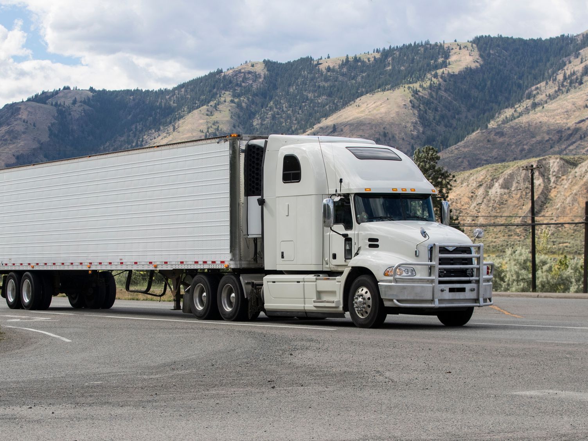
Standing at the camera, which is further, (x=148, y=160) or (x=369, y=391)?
(x=148, y=160)

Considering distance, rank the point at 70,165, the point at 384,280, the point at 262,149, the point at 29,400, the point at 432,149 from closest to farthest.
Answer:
1. the point at 29,400
2. the point at 384,280
3. the point at 262,149
4. the point at 70,165
5. the point at 432,149

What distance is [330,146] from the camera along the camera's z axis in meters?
18.2

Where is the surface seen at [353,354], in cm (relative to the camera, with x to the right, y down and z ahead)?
(89, 200, 1274)

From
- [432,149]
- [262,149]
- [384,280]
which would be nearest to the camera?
[384,280]

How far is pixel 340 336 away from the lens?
15469mm

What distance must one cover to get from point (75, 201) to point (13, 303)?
5.14 meters

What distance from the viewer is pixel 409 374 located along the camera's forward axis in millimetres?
10742

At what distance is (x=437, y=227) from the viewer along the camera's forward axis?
17015 millimetres

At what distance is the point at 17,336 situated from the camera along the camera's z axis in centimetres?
1741

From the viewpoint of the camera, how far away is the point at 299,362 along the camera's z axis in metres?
12.1

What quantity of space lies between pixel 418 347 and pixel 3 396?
6614mm

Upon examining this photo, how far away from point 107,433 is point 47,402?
194cm

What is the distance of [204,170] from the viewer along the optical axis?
19.9 metres

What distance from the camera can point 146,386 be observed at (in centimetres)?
1016

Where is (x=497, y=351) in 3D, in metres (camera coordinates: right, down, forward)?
(3.07, 1.97, 12.87)

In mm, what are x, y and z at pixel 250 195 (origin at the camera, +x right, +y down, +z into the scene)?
(-989, -562, 19485)

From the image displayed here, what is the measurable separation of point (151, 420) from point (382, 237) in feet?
30.8

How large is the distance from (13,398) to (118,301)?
87.2 ft

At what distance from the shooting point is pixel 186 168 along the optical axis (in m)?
20.4

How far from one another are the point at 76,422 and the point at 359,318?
9622 millimetres
